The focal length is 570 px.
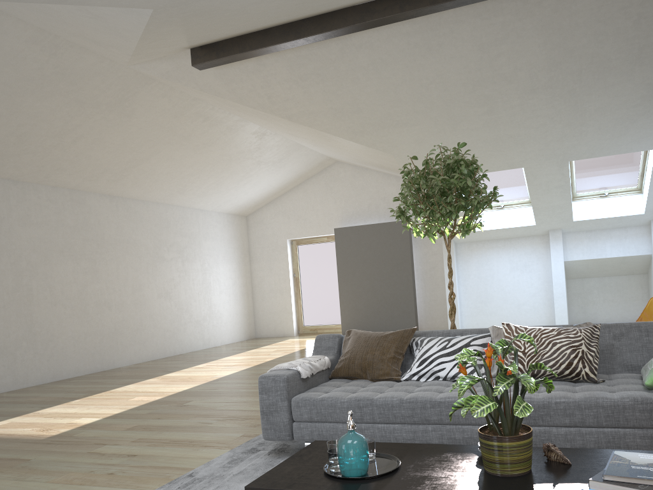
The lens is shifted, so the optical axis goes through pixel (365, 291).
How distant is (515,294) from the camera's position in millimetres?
10021

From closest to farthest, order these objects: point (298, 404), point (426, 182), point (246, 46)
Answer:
point (298, 404) → point (426, 182) → point (246, 46)

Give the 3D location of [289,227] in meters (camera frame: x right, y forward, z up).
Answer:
(-1.69, 12.49, 1.42)

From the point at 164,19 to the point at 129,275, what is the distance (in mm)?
6331

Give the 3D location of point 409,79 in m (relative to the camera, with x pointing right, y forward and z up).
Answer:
(0.48, 6.32, 2.37)

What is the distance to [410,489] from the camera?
1.92 metres

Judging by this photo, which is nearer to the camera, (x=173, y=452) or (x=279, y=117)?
(x=173, y=452)

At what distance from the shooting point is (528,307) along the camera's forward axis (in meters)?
9.95

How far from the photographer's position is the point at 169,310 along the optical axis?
1024cm

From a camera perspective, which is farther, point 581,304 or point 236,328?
point 236,328

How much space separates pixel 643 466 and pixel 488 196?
2.50 m

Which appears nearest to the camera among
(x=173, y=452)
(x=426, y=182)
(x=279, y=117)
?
(x=173, y=452)

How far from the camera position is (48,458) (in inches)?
154

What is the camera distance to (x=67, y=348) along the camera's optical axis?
8.17m

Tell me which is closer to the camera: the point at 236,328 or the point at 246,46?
the point at 246,46

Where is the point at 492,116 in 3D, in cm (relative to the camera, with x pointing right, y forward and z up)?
(154, 684, 212)

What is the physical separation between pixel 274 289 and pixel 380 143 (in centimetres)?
595

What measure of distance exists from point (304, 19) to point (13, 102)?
132 inches

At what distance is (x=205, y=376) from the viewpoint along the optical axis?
7349 millimetres

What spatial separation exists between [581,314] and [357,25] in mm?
7139

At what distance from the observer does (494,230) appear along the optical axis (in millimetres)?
9749

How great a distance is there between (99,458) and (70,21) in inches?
135

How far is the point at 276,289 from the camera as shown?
12.7m
